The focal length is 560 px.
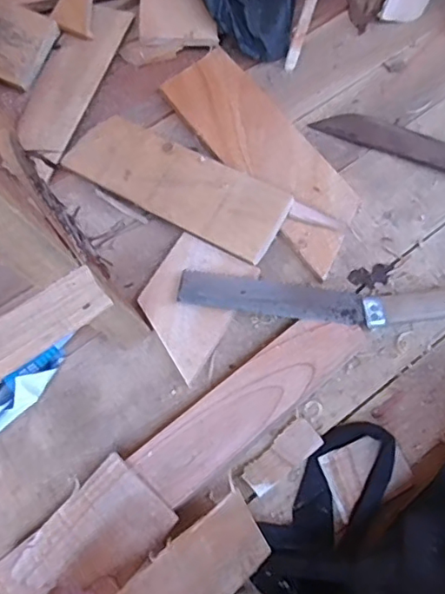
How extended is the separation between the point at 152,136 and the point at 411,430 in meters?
0.419

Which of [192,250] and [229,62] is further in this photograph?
[229,62]

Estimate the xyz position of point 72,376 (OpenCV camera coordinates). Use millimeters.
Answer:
(-149, 79, 574)

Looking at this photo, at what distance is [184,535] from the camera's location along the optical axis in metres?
0.470

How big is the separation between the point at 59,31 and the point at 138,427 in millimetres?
488

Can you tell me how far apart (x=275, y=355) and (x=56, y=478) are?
23.6 cm

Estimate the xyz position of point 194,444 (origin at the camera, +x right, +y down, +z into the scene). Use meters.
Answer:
(-0.025, 0.133, 0.518)

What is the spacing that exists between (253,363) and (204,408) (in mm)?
63

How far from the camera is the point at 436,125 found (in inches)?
25.64

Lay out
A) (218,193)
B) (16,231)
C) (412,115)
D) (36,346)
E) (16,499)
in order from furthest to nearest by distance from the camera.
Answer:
(412,115) → (218,193) → (16,499) → (36,346) → (16,231)

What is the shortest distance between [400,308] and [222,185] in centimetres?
22.7

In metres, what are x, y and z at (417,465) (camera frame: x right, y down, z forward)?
(0.186, 0.159, 0.530)

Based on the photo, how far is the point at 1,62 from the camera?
0.672 m

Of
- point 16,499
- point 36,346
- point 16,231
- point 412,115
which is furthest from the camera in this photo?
point 412,115

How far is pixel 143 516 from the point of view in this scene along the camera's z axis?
0.494 meters

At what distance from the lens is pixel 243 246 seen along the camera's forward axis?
0.586 m

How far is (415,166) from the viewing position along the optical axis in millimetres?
628

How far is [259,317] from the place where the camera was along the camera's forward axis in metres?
0.581

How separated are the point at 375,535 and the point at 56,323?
34.1 centimetres

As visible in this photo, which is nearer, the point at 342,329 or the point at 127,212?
the point at 342,329

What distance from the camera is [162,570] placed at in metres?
0.457

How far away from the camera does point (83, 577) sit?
1.578 ft

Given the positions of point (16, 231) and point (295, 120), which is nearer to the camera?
point (16, 231)
